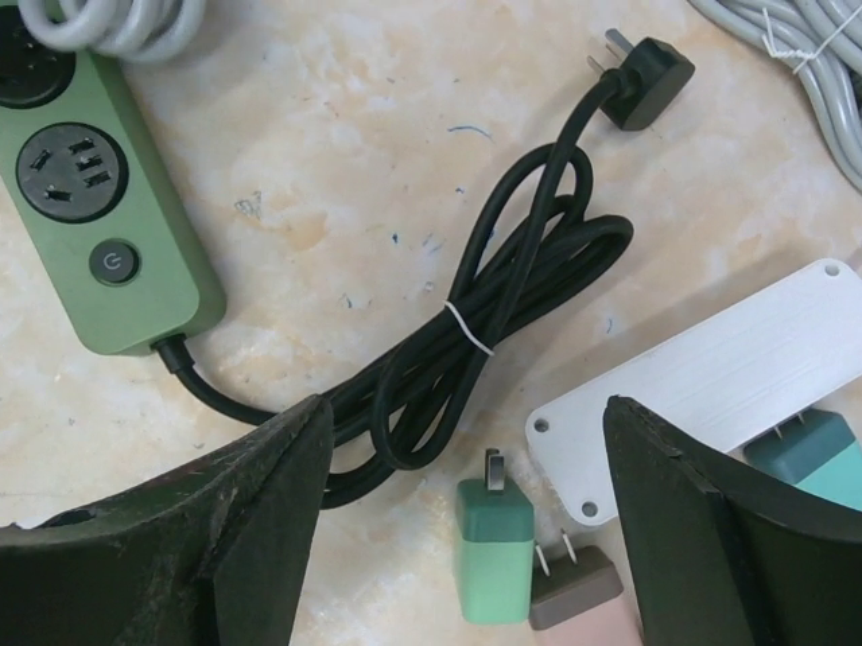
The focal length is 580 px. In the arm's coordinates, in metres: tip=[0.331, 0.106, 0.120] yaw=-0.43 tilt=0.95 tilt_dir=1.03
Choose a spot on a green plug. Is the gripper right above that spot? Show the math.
Green plug: at (493, 505)
Spot straight below the gripper: (442, 393)
Offset right in the image ≈ 0.018 m
Offset up in the image ≈ -0.042 m
Image right, in the arm's axes = (cos(yaw), sin(yaw)) = (cos(-0.43), sin(-0.43)) = (0.909, -0.417)
Image up, in the arm's axes = (-sin(yaw), cos(yaw)) = (0.417, 0.909)
Move = offset right · image right + offset up · image up = 0.018 · (0.909, -0.417) + (-0.042) · (0.417, 0.909) = (-0.001, -0.046) m
New position = tip + move = (0.331, 0.106) + (-0.001, -0.046) = (0.330, 0.060) m
Distance to move = √((-0.001)² + (-0.046)²) = 0.046 m
Lined up (within 0.02 m)? 0.046 ≥ 0.02, so no
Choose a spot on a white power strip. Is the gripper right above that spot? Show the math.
White power strip: at (775, 353)
Spot straight below the gripper: (442, 393)
Offset right in the image ≈ 0.132 m
Offset up in the image ≈ 0.017 m
Image right, in the arm's axes = (cos(yaw), sin(yaw)) = (cos(-0.43), sin(-0.43)) = (0.909, -0.417)
Image up, in the arm's axes = (-sin(yaw), cos(yaw)) = (0.417, 0.909)
Move = offset right · image right + offset up · image up = 0.132 · (0.909, -0.417) + 0.017 · (0.417, 0.909) = (0.127, -0.040) m
New position = tip + move = (0.331, 0.106) + (0.127, -0.040) = (0.458, 0.066) m
Distance to move = √(0.127² + (-0.040)²) = 0.133 m
Lined up (within 0.02 m)? 0.133 ≥ 0.02, so no
